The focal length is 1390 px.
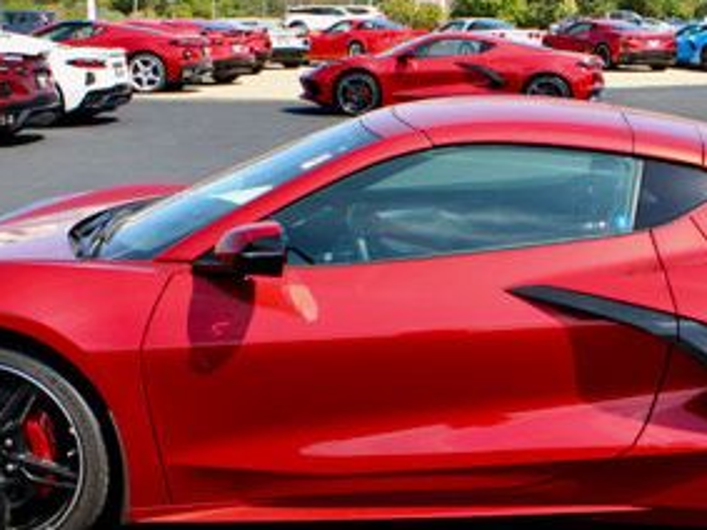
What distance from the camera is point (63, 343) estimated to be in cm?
408

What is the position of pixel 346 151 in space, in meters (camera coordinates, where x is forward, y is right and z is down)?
(4.24, -0.02, -0.34)

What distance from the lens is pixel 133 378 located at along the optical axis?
4060 millimetres

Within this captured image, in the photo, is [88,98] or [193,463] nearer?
[193,463]

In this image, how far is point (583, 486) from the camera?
393cm

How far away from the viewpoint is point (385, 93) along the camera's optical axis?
74.4ft

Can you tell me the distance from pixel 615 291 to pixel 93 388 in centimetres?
153

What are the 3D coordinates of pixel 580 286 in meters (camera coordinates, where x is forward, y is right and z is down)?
(3.90, 0.64, 0.06)

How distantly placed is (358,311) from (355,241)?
9.8 inches

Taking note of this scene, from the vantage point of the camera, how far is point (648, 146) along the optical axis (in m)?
4.14

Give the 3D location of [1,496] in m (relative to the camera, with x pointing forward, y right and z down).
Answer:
(4.23, -1.03, 0.68)

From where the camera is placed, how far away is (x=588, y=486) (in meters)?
3.93

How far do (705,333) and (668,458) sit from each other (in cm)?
37

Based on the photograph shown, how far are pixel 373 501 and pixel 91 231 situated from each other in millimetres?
1422

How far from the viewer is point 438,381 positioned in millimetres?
3928

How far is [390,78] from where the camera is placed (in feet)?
73.9

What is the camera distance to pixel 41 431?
13.8ft

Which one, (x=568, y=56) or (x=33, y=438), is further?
(x=568, y=56)

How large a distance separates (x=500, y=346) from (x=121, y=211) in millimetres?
1737

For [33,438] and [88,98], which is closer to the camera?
[33,438]

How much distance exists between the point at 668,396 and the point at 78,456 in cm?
172
